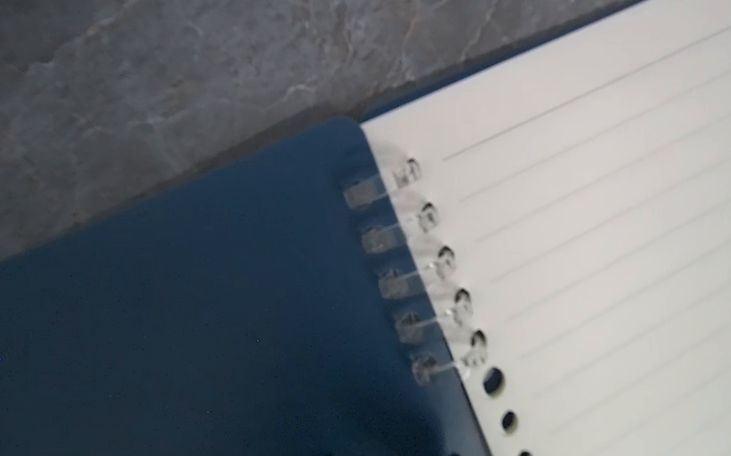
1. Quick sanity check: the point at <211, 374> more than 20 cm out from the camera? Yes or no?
no
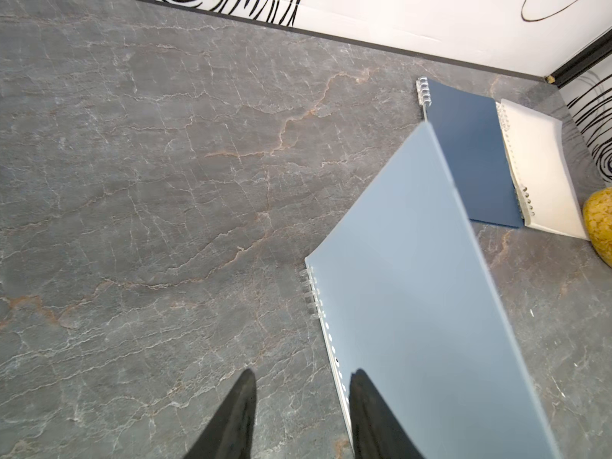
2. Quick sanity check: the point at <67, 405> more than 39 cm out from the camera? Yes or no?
no
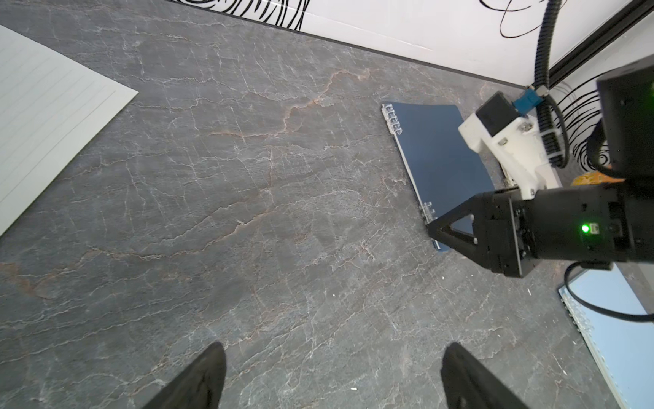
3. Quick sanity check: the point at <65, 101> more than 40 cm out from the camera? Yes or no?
no
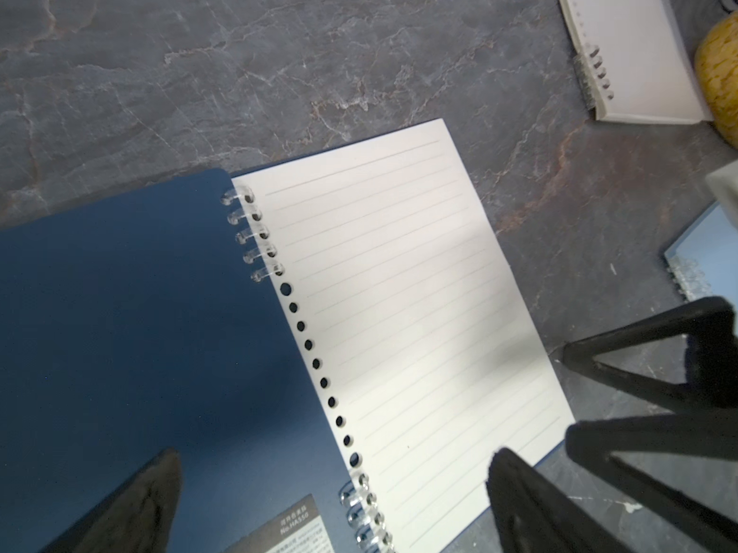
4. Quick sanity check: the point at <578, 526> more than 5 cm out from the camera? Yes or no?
yes
